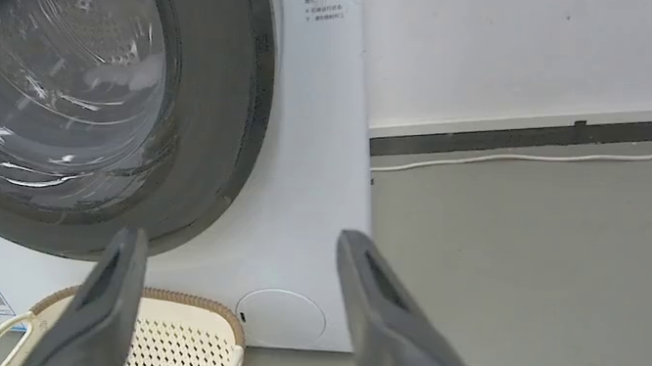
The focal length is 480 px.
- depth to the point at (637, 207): 88.4 centimeters
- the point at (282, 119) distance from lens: 44.6 centimeters
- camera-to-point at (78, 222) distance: 48.5 centimeters
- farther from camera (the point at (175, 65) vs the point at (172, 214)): the point at (172, 214)
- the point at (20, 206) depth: 48.4 centimeters
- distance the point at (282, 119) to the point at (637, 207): 70.5 centimeters
